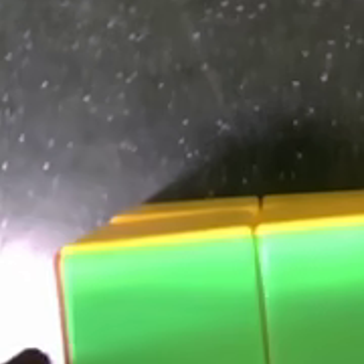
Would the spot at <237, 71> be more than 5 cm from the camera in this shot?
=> yes
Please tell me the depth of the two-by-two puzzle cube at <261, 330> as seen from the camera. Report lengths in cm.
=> 8 cm
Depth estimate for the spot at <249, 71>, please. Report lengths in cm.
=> 13 cm
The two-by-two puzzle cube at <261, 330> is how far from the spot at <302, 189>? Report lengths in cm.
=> 5 cm
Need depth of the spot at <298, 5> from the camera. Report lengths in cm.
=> 13 cm
